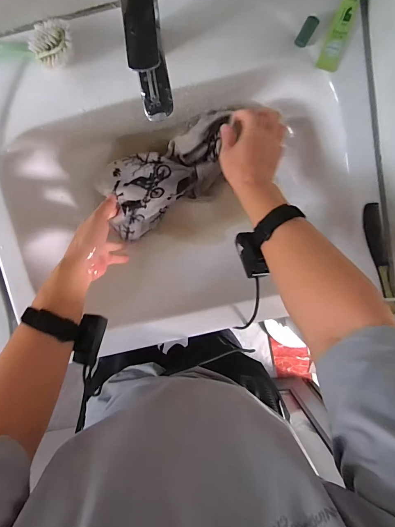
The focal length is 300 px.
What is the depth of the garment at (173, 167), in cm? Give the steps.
Edge pixels: (97, 185), (232, 115)
True size ≈ 27.4 cm
Size in pixels = √((232 − 97)² + (185 − 115)²) = 152 px
Depth = focal length × true size / size in pixels = 300 × 27.4 / 152 = 54.1 cm
